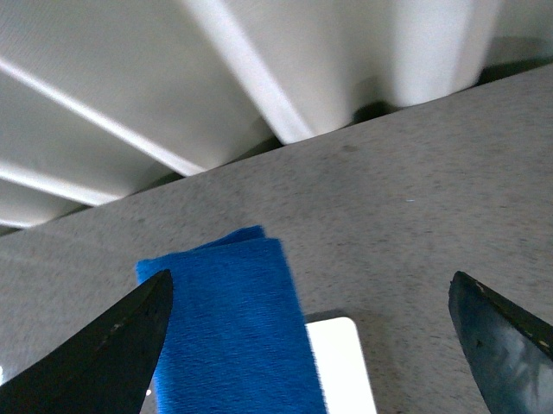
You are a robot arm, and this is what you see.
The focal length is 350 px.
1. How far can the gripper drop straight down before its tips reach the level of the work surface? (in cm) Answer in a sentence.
The tool tip's height over the work surface is 24.0 cm.
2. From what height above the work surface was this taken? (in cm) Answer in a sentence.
The camera is 34.0 cm above the work surface.
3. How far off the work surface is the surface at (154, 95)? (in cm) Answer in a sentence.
The surface at (154, 95) is 13.9 cm above the work surface.
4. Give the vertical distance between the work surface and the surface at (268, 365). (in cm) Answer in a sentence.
The surface at (268, 365) is 13.6 cm above the work surface.
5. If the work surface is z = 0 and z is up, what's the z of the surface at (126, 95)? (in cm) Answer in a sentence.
Relative to the work surface, the height of the surface at (126, 95) is 15.9 cm.
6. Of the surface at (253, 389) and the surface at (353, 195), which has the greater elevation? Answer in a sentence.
The one that's higher is the surface at (253, 389).
